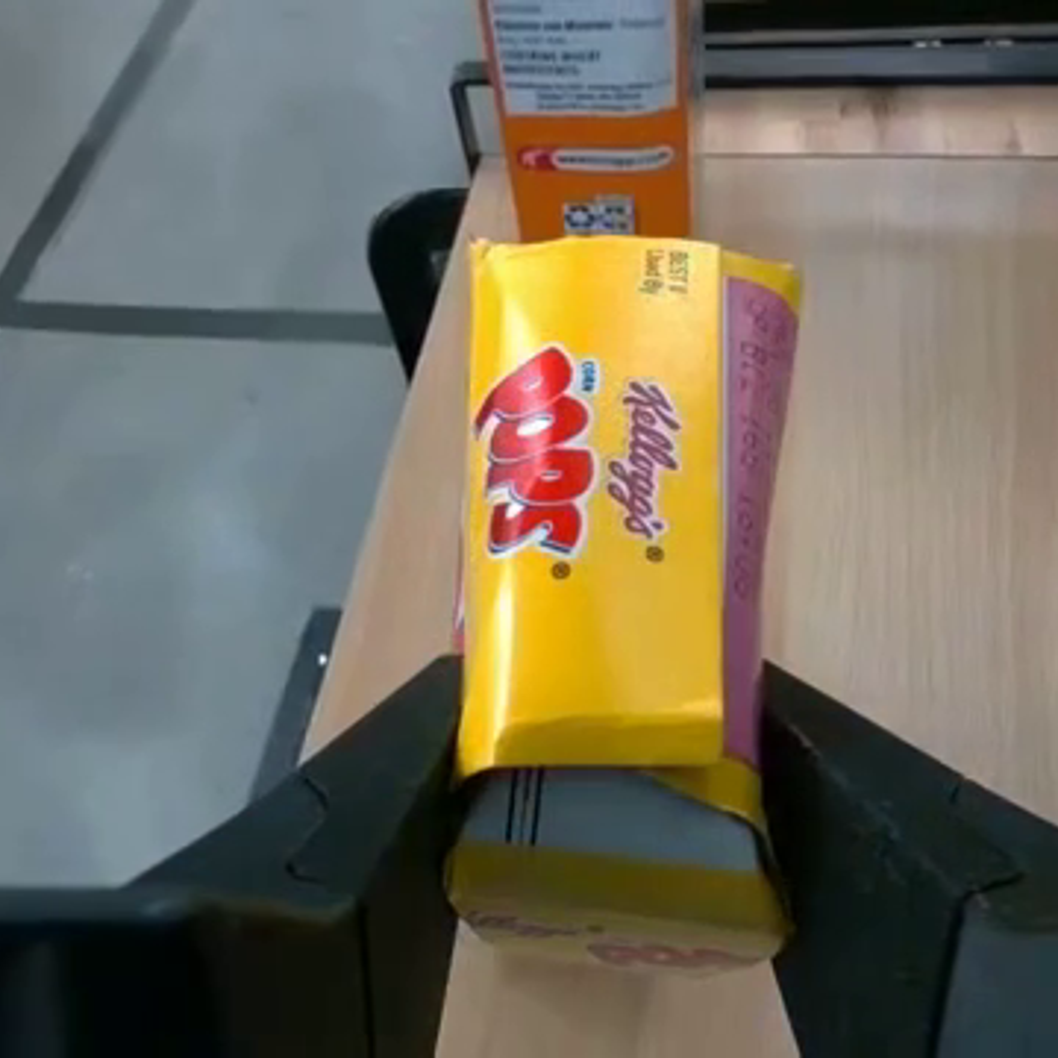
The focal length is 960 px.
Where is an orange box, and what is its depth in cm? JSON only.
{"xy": [592, 57], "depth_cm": 19.0}
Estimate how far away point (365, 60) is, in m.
2.151
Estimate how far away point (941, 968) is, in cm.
6.1
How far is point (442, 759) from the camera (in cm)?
8.1
